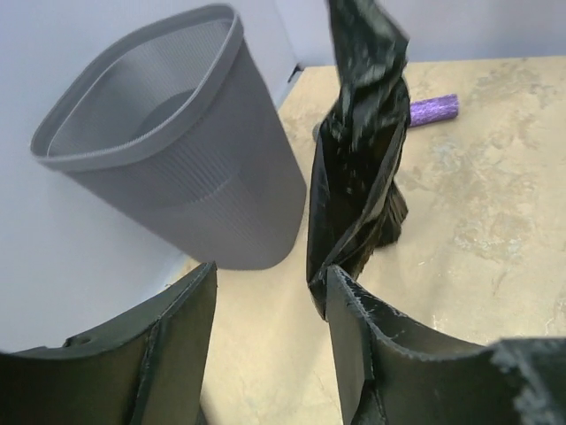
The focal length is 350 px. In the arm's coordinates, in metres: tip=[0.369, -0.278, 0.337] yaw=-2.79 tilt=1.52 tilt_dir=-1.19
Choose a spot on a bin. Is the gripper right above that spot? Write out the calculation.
Bin: at (168, 127)
Where the gripper would land: (388, 403)
Gap right in the picture ~ -0.109 m
Gap up in the picture ~ 0.172 m
Picture right, in the arm's axes = (cos(yaw), sin(yaw)) = (cos(-2.79), sin(-2.79)) = (-0.939, -0.344)
Picture up, in the arm's axes = (-sin(yaw), cos(yaw)) = (0.344, -0.939)
Move = gap right * picture right + gap up * picture up = -0.109 * (-0.939, -0.344) + 0.172 * (0.344, -0.939) = (0.162, -0.124) m
Target = tip + move = (0.369, -0.278) + (0.162, -0.124) = (0.531, -0.402) m
Distance to move = sqrt(0.162**2 + (-0.124)**2) = 0.204 m
Lined up (within 0.02 m)? 0.204 >= 0.02, so no
